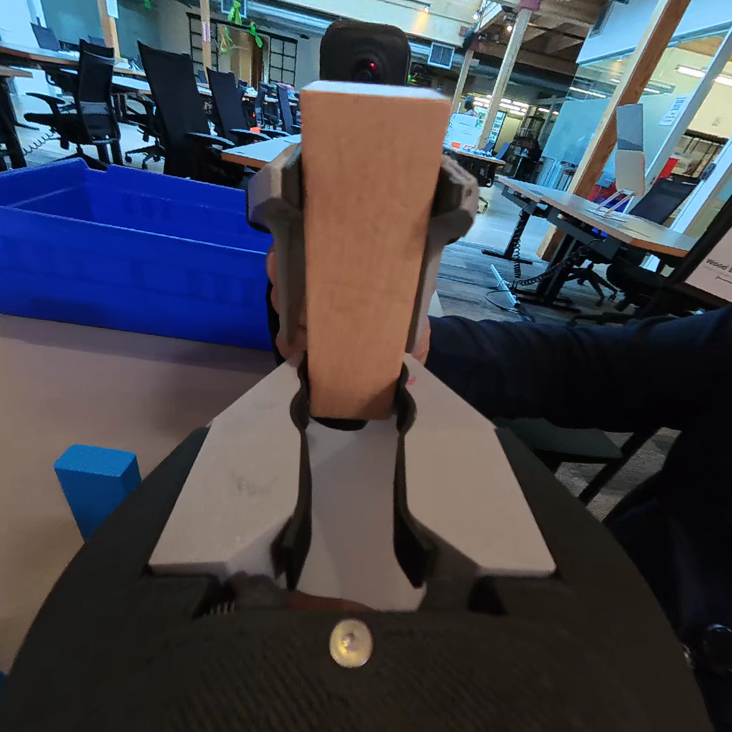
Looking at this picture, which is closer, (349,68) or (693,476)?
(349,68)

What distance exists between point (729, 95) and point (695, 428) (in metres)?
5.831

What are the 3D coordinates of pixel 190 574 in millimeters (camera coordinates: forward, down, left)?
(59, 36, 30)

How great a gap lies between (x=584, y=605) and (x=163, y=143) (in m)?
2.433

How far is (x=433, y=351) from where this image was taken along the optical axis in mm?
325

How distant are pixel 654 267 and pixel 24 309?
120.10 inches

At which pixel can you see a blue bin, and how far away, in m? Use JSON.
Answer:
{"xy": [108, 244], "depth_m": 0.290}

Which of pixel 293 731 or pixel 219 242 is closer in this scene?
pixel 293 731

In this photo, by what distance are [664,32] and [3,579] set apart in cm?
482.6

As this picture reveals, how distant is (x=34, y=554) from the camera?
175 mm

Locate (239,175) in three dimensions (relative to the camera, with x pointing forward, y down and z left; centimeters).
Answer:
(213.0, -107.5, 73.1)

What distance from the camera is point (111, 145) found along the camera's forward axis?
3696 millimetres

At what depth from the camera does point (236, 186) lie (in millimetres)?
2160

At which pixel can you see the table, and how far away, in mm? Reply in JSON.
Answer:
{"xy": [37, 400], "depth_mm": 255}

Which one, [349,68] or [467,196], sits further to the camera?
[349,68]

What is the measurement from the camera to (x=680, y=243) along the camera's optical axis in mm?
1934

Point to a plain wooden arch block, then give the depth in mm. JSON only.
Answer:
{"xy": [367, 235], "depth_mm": 90}

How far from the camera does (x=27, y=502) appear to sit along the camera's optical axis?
195 millimetres

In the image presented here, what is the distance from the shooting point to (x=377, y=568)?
206 mm

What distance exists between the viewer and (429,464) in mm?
83
